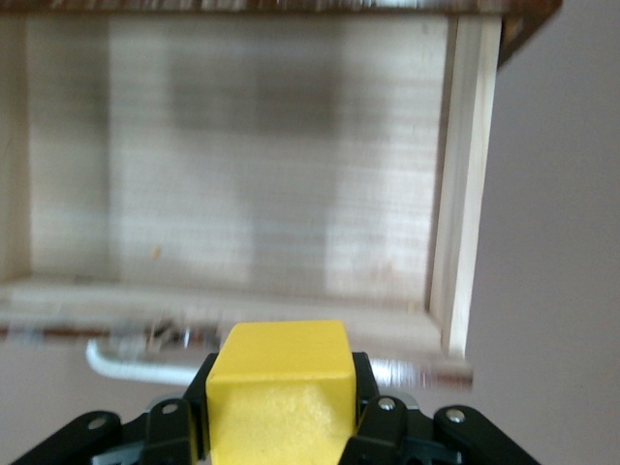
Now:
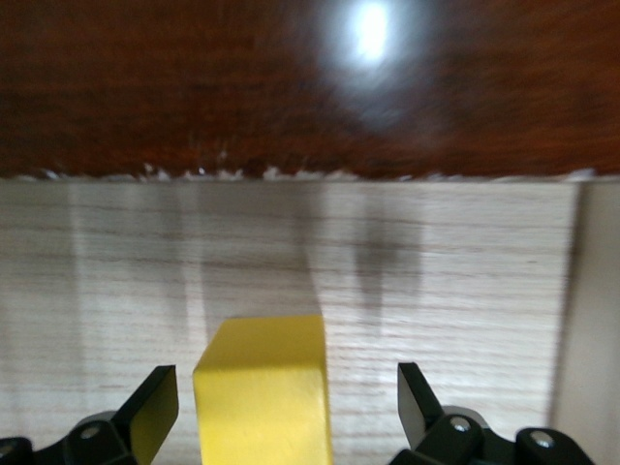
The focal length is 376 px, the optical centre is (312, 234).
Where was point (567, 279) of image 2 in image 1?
[440, 143]
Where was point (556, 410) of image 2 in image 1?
[435, 243]
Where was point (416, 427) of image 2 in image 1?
on the gripper
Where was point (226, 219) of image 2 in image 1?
[207, 95]
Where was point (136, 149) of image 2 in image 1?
out of view
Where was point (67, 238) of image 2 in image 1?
[106, 106]
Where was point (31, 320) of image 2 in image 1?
[79, 161]
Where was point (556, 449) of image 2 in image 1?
on the gripper
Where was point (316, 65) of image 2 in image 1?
out of view
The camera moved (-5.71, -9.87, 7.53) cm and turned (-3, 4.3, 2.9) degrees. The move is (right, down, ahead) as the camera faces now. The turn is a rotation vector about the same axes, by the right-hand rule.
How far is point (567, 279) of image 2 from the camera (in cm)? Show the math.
In image 1: (440, 143)
Lens distortion: small
Corrected for the turn = (440, 143) rotated by (3, -4.3, -2.9) degrees = (406, 118)
Disparity in x = 406 - 567 = -161 px
Pixels from centre = 406 - 312 = 94 px
Depth = (focal length × move right - pixels from centre × move ahead) / disparity = (376 × (-5.71) - 94 × 7.53) / (-161) = (-2146.96 - 707.82) / (-161) = -2854.78 / (-161) = 17.7 cm
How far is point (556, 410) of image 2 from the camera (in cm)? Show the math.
In image 1: (435, 243)
Lens distortion: small
Corrected for the turn = (435, 243) rotated by (3, -4.3, -2.9) degrees = (404, 218)
Disparity in y = 218 - 410 = -192 px
Pixels from centre = 218 - 234 = -16 px
Depth = (focal length × move down - pixels from centre × move ahead) / disparity = (376 × (-9.87) - (-16) × 7.53) / (-192) = (-3711.12 - (-120.48)) / (-192) = -3590.64 / (-192) = 18.7 cm
